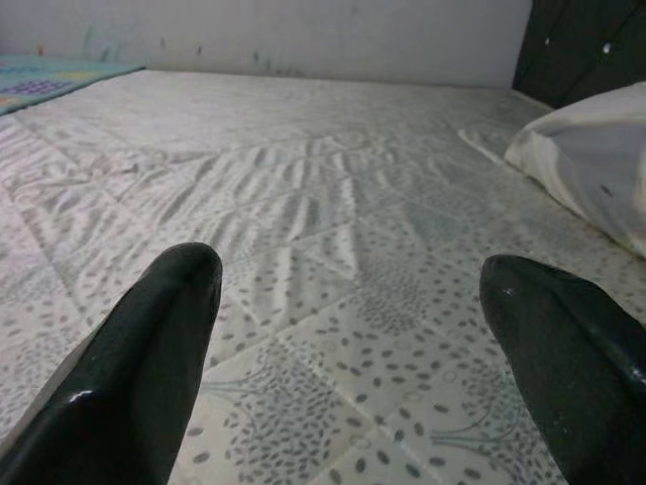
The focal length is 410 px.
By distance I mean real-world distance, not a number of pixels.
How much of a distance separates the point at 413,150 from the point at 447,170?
0.338 ft

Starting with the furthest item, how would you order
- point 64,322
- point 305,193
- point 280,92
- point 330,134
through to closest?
point 280,92 > point 330,134 > point 305,193 > point 64,322

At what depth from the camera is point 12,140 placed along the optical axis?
67.8 cm

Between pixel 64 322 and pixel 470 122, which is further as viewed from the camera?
pixel 470 122

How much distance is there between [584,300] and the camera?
71 mm

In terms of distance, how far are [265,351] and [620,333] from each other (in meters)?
0.257

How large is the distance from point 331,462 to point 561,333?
193 mm

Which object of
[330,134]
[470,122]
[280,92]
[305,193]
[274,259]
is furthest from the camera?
[280,92]

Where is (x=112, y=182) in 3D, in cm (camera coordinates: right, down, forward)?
(-28.6, -7.8, 54.3)

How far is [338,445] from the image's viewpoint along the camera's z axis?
0.236m

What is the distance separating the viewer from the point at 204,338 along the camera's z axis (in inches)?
3.66

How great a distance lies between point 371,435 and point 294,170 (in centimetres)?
44.0

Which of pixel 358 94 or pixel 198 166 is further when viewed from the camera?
pixel 358 94

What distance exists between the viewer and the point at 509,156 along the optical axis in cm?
71.1

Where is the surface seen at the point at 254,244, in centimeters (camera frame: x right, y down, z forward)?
(-7.5, 0.3, 42.2)

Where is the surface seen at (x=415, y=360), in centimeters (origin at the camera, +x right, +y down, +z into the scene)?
(6.3, 8.6, 29.6)

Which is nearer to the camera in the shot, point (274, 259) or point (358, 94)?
point (274, 259)

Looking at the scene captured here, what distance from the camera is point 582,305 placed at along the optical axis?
2.75 inches

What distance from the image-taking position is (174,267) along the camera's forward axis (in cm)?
8.4

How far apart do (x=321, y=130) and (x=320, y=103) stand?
0.847 feet

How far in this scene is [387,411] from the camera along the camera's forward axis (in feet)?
0.844

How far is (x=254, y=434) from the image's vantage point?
0.238 m

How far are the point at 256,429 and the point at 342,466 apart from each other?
0.177 ft
